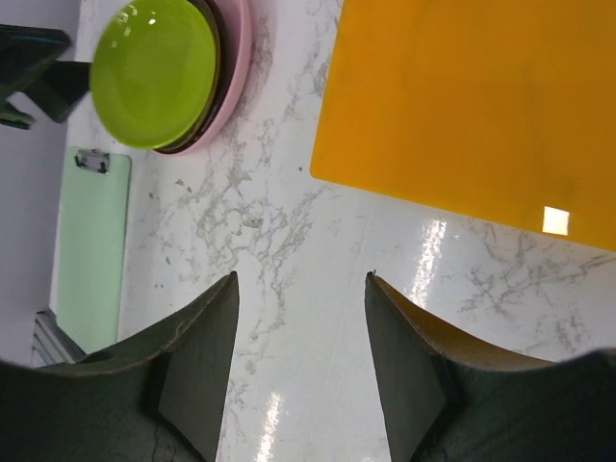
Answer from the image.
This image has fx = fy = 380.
The surface at x=216, y=135 lies at roughly 38 cm from the camera.
The surface at x=216, y=135 and the surface at x=522, y=124 sit about 27 cm from each other.
Between the surface at x=425, y=326 and the surface at x=236, y=389, the object deeper in the scene is the surface at x=236, y=389.
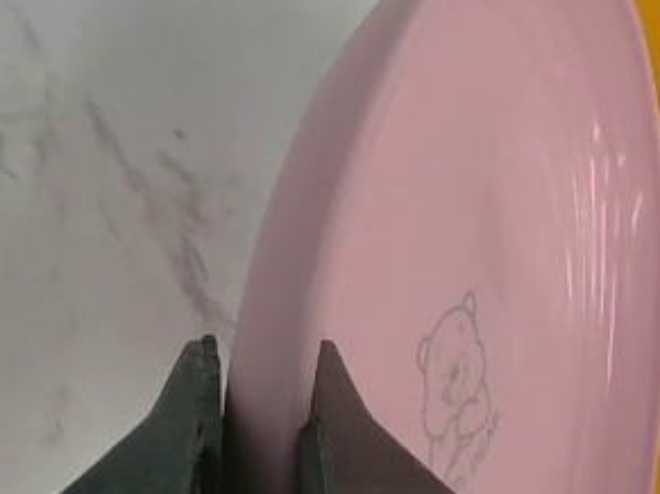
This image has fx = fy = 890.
The surface at x=622, y=57 lies at roughly 22 cm from the camera.
The surface at x=622, y=57 and the surface at x=520, y=230 sit about 5 cm from each other.
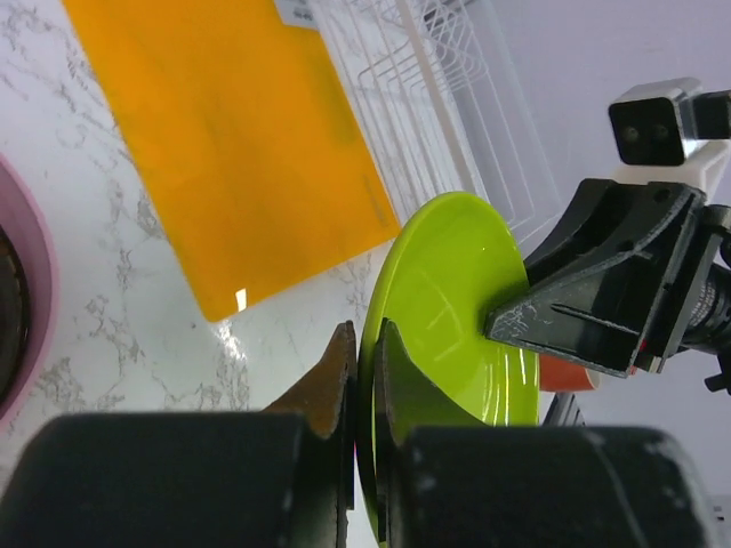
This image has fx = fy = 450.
The surface at x=205, y=77 lies at roughly 34 cm from the camera.
The surface at x=51, y=512 and the surface at x=167, y=262 sit about 28 cm from each other.
